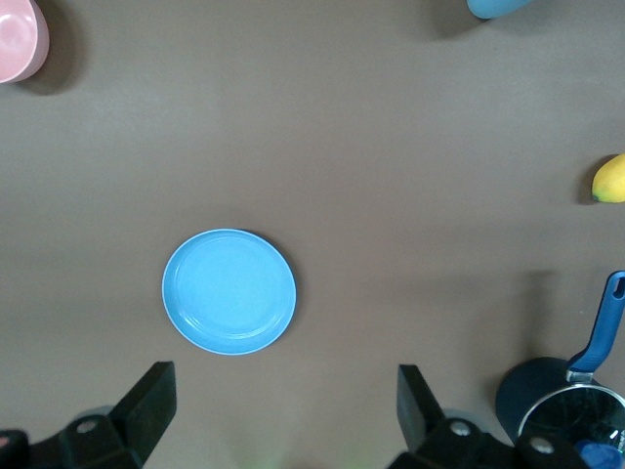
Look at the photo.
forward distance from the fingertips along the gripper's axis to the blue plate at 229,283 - 40.8 centimetres.
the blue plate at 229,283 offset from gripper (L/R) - 11.6 centimetres left.
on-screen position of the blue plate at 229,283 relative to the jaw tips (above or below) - Above.
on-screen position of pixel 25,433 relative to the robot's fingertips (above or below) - Below.
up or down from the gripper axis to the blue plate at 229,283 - Down.
